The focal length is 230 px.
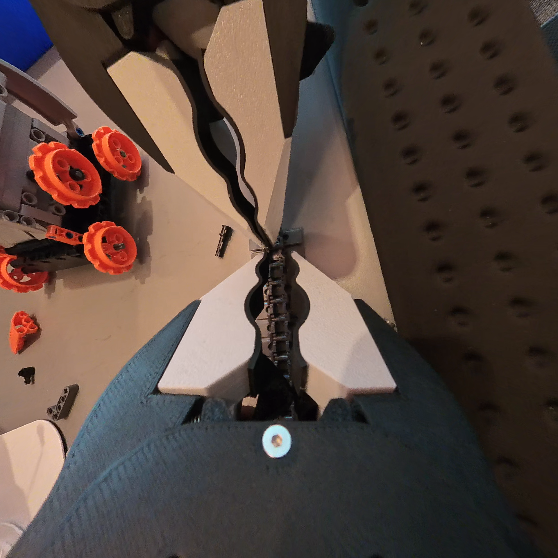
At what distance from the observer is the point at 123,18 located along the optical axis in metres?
0.078

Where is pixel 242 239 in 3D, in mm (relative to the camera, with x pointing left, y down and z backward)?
(27, -29, -174)

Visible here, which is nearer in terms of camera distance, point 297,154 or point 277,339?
point 277,339

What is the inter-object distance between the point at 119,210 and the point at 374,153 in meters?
0.216

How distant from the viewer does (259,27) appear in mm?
77

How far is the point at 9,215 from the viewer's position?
14.2 centimetres

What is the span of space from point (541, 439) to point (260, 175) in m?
0.166

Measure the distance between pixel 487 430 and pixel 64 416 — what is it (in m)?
0.301

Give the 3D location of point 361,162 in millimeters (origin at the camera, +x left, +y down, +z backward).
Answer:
(-50, -71, -142)

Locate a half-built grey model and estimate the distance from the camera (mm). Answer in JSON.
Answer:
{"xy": [18, 187], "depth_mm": 145}

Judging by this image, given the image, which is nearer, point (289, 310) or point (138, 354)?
point (138, 354)

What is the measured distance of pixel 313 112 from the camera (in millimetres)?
168

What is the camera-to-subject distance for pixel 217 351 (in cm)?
7.3

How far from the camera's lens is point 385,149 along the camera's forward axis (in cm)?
13.1

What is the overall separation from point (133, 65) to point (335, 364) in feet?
0.416

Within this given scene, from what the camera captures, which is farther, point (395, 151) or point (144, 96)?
point (395, 151)

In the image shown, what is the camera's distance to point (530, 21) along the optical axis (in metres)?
0.116

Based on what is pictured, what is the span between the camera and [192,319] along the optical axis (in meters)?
0.085
